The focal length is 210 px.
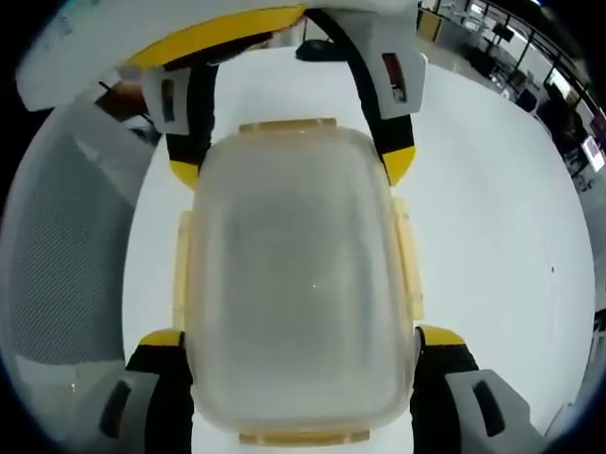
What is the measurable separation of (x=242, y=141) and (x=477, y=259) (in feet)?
0.776

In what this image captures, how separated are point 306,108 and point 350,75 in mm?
124

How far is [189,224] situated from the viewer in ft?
0.343

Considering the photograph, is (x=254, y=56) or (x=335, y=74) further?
(x=254, y=56)

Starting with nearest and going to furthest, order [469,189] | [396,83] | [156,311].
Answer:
[396,83]
[156,311]
[469,189]

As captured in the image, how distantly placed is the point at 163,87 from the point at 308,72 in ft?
0.919

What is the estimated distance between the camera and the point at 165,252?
16.7 cm

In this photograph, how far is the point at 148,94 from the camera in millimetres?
70

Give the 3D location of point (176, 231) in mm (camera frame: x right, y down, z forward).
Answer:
(-119, 4, 174)

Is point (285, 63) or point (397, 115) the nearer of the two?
point (397, 115)

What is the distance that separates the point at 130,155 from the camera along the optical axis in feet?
0.650

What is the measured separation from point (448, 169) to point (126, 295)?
0.379m

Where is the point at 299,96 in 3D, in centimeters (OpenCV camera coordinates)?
(-0.5, -17.2, 24.0)

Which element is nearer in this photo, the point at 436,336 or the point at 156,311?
the point at 436,336

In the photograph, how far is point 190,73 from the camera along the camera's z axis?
64 mm

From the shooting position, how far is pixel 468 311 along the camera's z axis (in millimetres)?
142

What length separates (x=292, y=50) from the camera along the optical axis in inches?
12.24

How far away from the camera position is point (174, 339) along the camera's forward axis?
0.076 meters

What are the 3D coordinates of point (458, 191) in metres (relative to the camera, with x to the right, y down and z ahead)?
(0.174, -0.041, 0.188)

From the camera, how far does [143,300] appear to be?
14.9 centimetres

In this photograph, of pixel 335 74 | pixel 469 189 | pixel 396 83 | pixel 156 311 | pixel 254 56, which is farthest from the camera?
pixel 254 56

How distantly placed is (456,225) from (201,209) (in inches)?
8.76

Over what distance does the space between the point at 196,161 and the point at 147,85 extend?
0.202 feet
